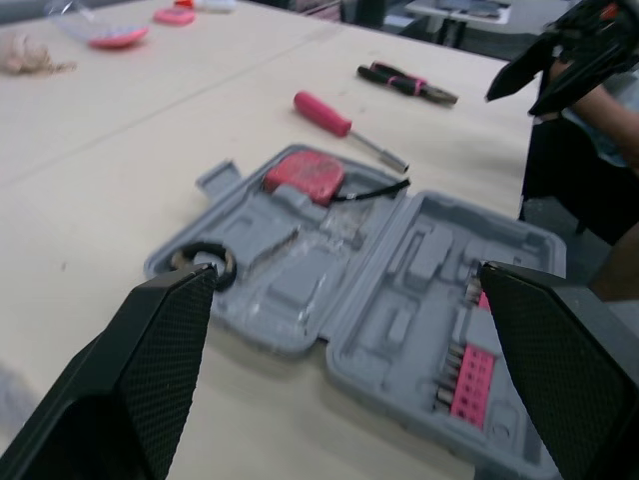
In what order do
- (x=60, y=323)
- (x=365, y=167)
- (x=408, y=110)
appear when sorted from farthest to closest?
(x=408, y=110), (x=365, y=167), (x=60, y=323)

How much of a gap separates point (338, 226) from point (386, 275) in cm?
6.5

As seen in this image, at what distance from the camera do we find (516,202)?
0.38m

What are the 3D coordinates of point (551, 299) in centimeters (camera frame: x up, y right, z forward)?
(-1.1, 4.2, 6.9)

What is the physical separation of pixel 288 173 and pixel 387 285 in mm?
139

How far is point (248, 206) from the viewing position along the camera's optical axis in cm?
31.4

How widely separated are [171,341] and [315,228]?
236mm

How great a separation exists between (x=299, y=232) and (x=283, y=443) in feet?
0.50

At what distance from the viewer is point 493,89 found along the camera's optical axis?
40.0 cm

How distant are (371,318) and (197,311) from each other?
0.17 m

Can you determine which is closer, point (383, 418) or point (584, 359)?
point (584, 359)

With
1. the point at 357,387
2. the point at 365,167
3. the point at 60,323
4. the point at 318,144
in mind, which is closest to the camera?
the point at 357,387

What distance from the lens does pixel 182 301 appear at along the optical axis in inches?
3.06

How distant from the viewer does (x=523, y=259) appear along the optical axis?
29.4 centimetres

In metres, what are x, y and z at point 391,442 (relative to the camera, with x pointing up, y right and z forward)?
(-0.102, 0.038, 0.195)

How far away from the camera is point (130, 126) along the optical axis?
425 mm

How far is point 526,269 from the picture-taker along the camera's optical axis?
3.33 inches

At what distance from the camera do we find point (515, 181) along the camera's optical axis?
1.337 feet

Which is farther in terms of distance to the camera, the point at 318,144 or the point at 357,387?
the point at 318,144

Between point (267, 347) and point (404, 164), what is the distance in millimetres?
256

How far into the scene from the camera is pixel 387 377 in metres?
0.21

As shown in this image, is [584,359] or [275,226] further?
[275,226]

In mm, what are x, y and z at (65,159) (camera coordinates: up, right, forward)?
(75, -236, 366)
